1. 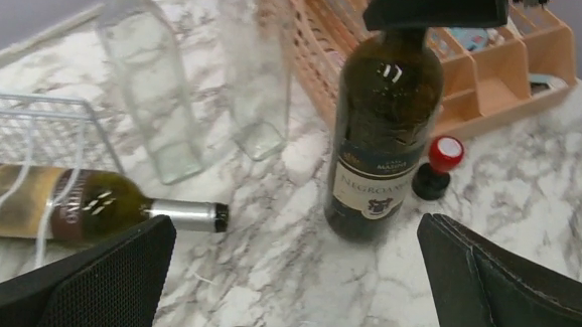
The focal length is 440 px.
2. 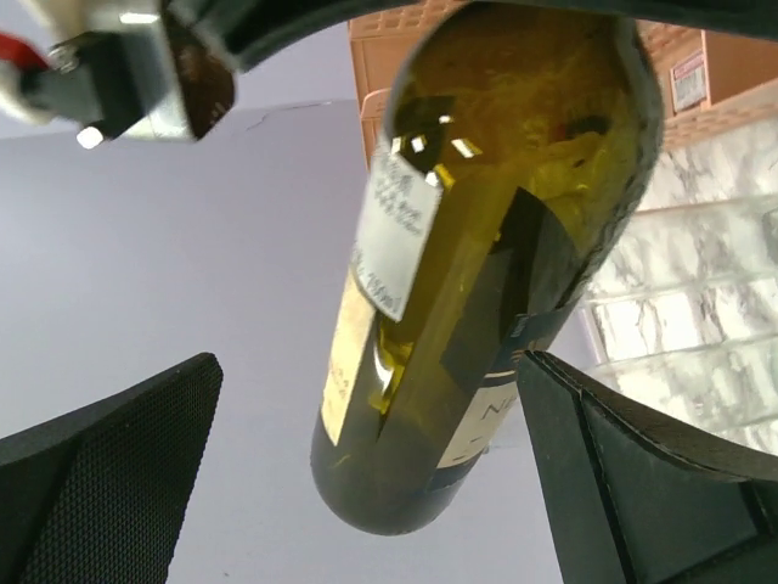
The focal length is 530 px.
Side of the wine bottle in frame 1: right.
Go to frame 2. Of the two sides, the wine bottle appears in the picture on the right.
